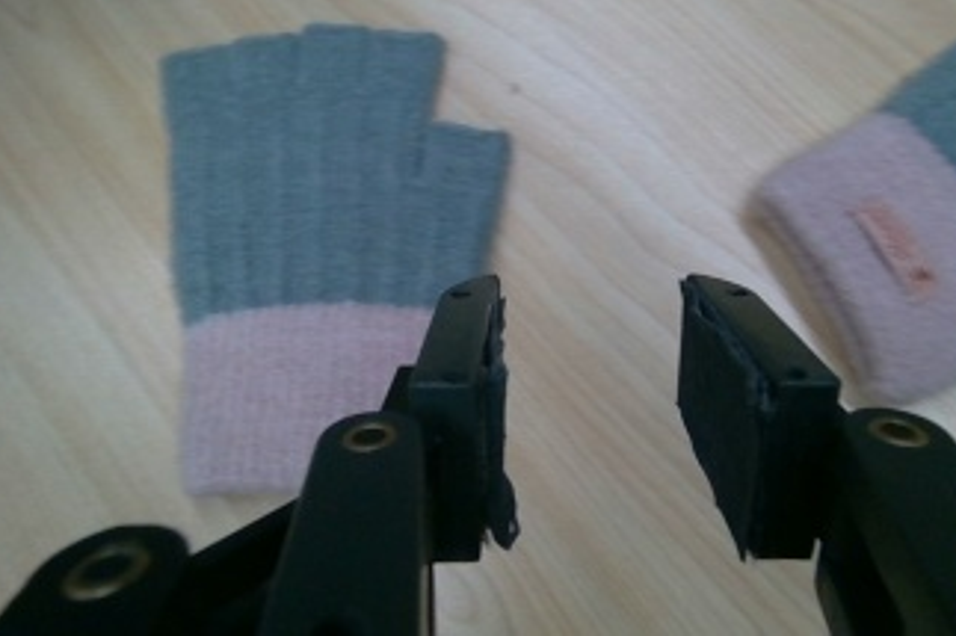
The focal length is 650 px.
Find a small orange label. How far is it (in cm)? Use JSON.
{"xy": [898, 247], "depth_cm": 18.4}
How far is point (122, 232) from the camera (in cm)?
20.8
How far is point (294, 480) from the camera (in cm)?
18.3
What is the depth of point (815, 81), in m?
0.217
